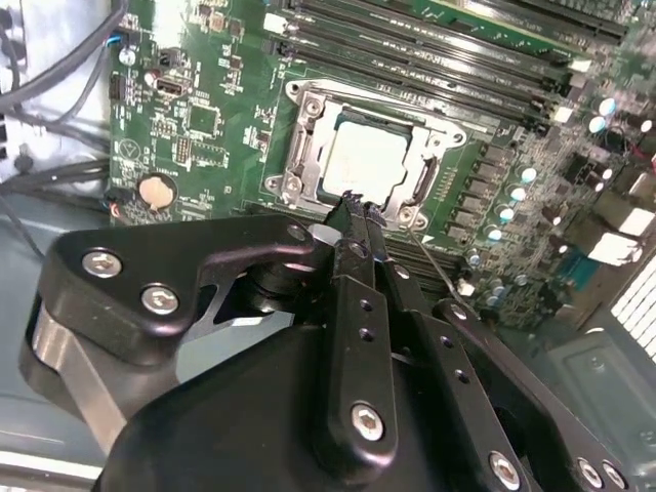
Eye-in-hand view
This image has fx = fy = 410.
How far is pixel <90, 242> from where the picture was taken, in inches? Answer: roughly 2.8 inches
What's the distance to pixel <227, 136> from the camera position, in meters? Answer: roughly 0.230 meters
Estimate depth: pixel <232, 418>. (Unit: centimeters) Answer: roughly 6.0 centimeters
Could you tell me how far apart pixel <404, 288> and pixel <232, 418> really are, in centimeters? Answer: roughly 6.7 centimeters
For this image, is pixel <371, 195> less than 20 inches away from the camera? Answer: yes
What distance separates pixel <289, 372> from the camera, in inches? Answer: roughly 2.9 inches
